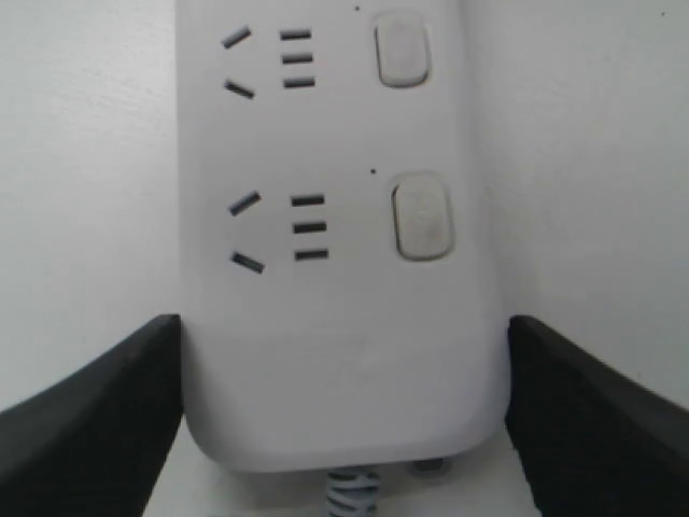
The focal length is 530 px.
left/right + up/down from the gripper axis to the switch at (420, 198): To line the gripper up with the switch at (420, 198) in its own frame, it should move 15 millimeters to the right and 40 millimeters up.
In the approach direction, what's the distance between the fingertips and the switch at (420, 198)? 7 millimeters forward.
